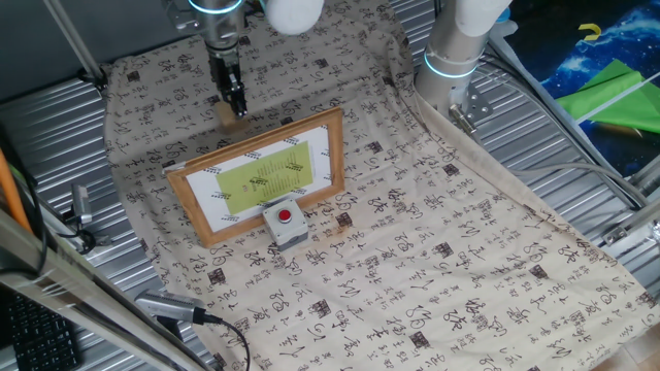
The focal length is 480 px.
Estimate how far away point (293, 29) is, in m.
0.82
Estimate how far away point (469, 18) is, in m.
0.92
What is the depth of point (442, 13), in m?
0.98
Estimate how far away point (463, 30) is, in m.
0.96
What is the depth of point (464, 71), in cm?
107.2
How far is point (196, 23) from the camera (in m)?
0.91
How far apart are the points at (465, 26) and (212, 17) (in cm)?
49.1
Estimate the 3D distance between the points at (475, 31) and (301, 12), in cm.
38.3
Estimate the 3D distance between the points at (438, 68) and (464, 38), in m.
0.11
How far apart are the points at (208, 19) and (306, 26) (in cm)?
19.8
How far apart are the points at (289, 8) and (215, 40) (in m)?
0.21
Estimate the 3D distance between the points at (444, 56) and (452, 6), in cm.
12.5
